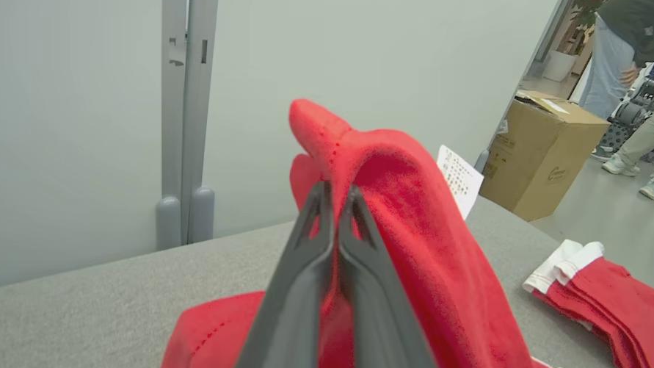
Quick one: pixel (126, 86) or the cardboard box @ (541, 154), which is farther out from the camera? The cardboard box @ (541, 154).
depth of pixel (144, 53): 18.1 inches.
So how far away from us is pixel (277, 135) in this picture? 26.0 inches.
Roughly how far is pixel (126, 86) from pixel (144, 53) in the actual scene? 2.0 inches.
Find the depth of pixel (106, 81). 17.6 inches.
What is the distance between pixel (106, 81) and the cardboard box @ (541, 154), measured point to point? 44.3 inches.
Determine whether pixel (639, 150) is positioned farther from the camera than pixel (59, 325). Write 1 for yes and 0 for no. 1
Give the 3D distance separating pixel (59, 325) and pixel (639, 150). 99.7 inches.
